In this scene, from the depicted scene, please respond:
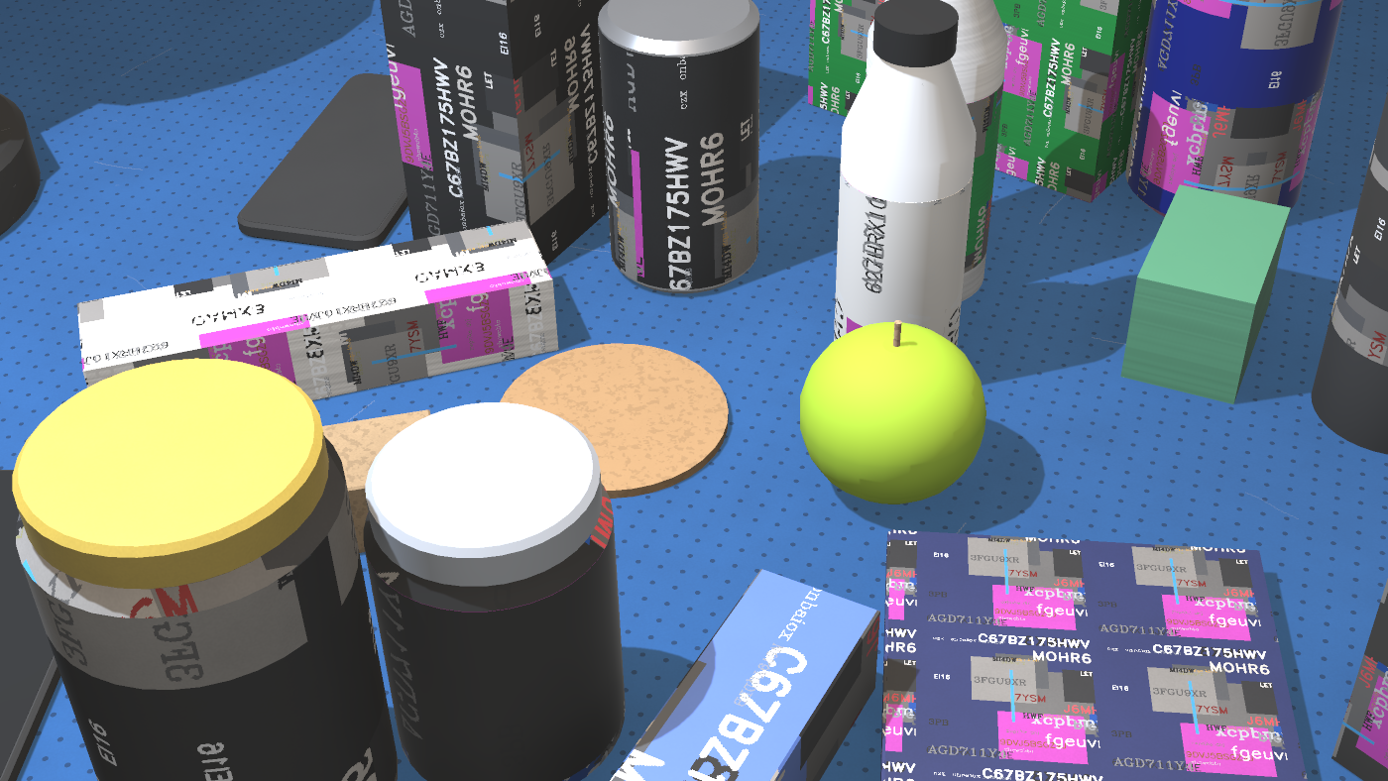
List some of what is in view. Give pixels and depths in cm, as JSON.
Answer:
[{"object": "bottle", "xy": [905, 177], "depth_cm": 65.3}, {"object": "jar", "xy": [497, 595], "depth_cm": 50.4}]

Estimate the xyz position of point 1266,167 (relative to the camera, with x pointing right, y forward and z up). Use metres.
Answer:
(0.251, 0.784, 0.098)

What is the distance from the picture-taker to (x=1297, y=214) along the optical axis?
81.9cm

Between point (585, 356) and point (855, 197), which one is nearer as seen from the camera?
point (855, 197)

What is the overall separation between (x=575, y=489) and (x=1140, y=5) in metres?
0.409

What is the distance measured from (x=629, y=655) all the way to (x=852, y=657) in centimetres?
8.9

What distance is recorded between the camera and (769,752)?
1.736ft

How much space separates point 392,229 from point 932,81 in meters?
0.291

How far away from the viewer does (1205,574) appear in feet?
2.041

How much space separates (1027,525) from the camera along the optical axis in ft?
2.164

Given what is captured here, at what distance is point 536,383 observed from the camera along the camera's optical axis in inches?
28.54

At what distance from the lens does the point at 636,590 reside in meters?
0.637

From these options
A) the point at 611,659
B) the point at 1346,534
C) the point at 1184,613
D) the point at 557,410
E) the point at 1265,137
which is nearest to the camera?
the point at 611,659

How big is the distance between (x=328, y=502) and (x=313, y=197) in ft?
1.228

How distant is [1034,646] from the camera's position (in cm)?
59.7

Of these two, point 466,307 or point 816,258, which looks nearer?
point 466,307

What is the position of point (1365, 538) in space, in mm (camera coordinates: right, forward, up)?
(245, 651, -54)

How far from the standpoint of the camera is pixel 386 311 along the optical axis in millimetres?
710
